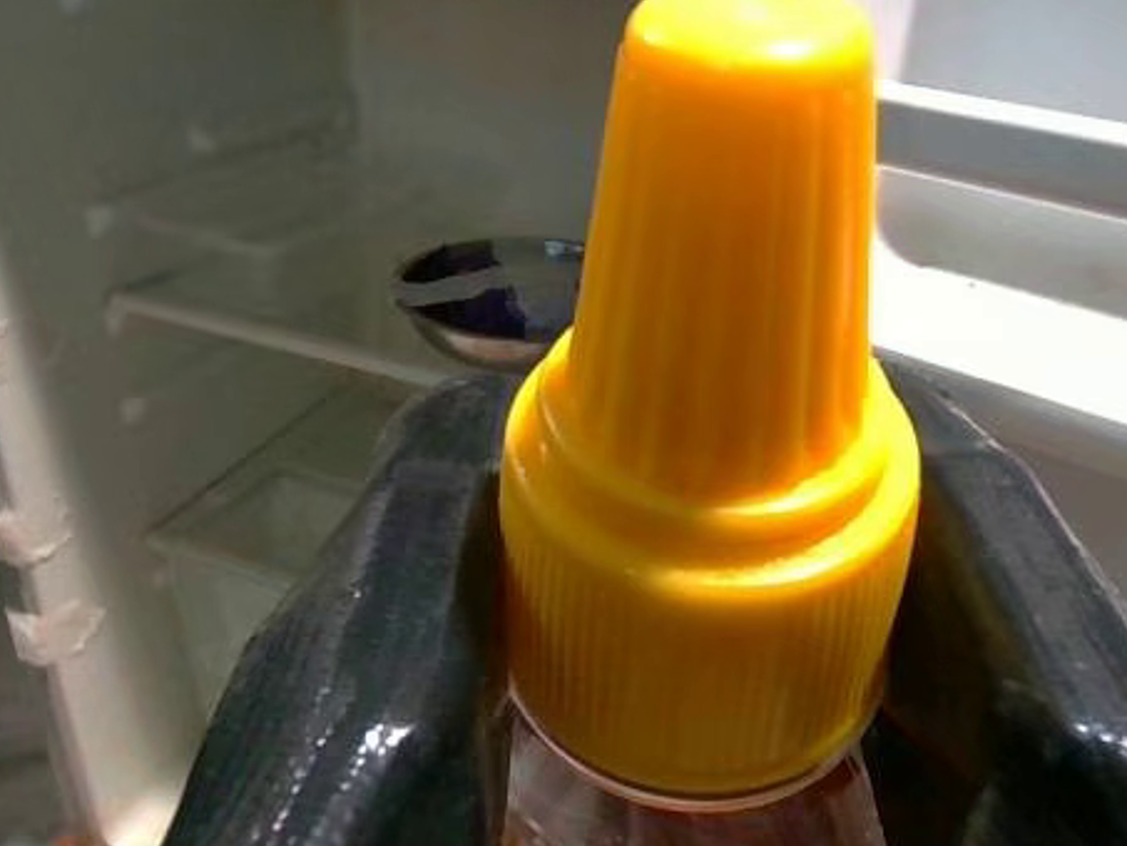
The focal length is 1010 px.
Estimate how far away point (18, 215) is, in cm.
54.8
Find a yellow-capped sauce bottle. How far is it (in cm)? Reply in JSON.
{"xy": [707, 483], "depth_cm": 6.0}
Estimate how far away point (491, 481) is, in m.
0.070
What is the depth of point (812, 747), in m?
0.068
